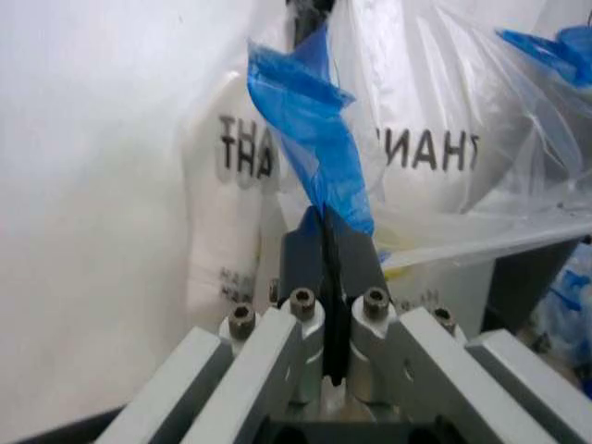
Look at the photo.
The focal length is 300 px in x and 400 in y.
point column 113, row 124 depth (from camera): 33.9 centimeters
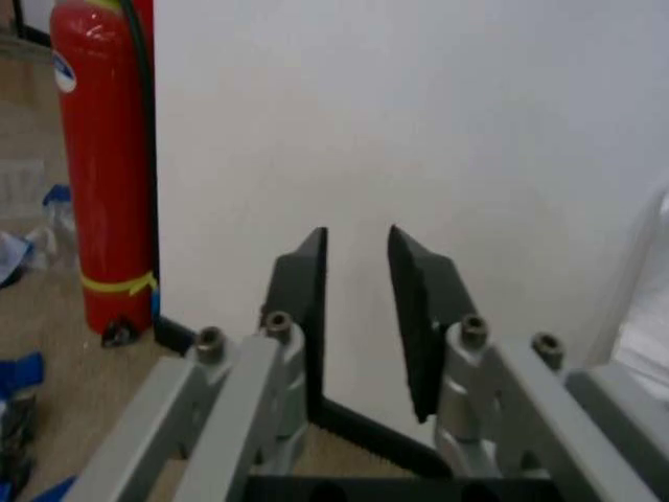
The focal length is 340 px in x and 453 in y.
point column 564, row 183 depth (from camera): 39.7 centimeters
